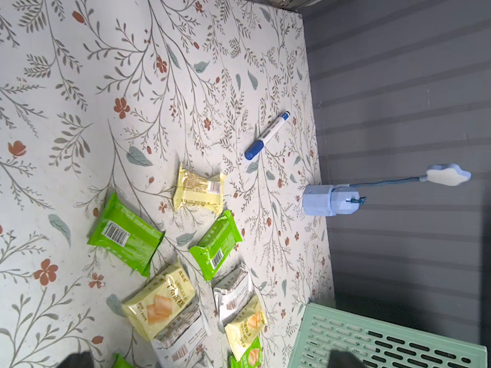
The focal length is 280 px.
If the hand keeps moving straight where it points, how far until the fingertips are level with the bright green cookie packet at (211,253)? roughly 24.1 centimeters
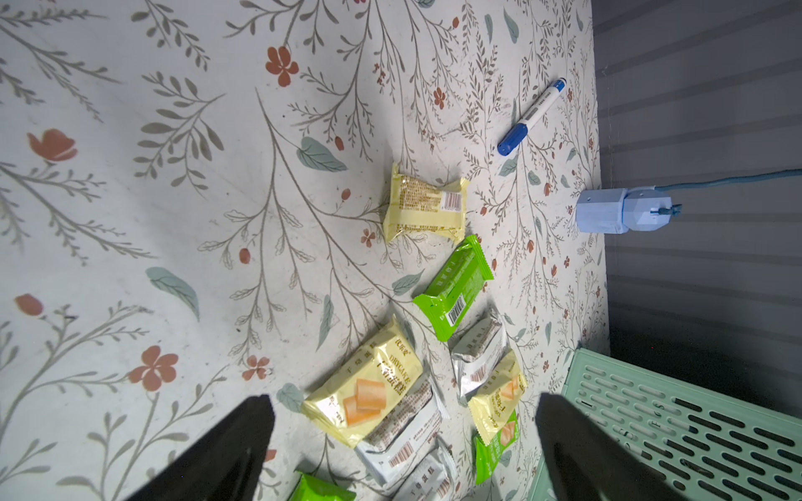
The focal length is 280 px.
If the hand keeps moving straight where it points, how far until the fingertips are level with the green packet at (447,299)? roughly 13.0 centimeters
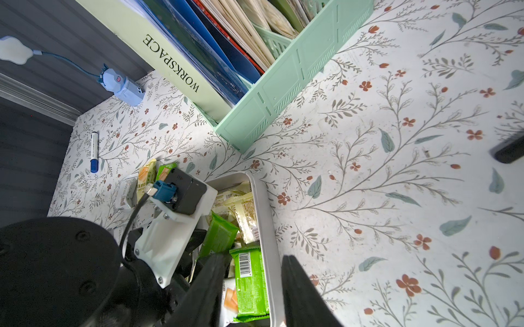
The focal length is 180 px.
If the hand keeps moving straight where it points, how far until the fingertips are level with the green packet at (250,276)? roughly 7.7 centimeters
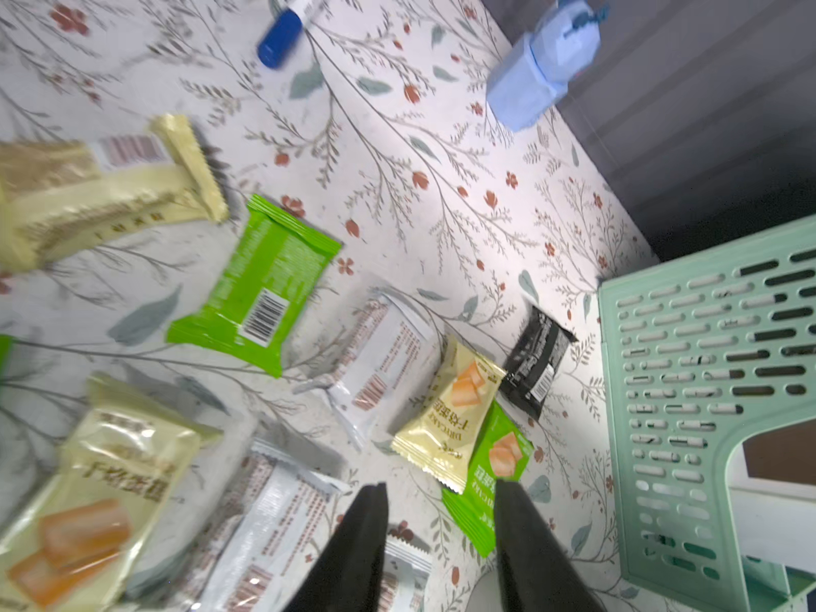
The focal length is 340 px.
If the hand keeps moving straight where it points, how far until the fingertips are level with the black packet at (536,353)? roughly 16.7 centimeters
